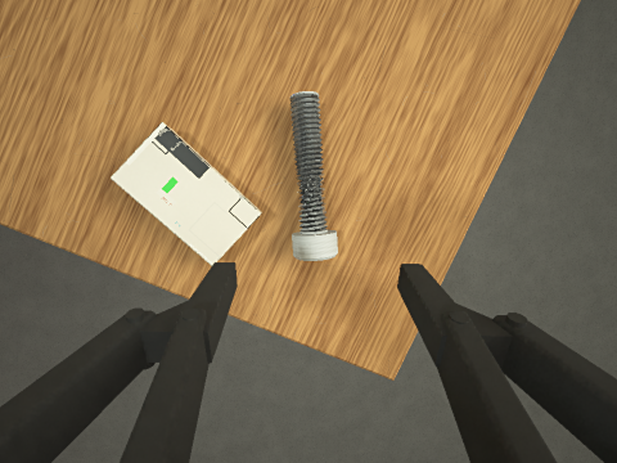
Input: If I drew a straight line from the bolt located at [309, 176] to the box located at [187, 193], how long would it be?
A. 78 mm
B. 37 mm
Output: A. 78 mm
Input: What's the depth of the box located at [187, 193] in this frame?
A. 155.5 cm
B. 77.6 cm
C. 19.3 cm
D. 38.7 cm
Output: C. 19.3 cm
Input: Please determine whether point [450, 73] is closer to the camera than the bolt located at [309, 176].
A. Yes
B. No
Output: B. No
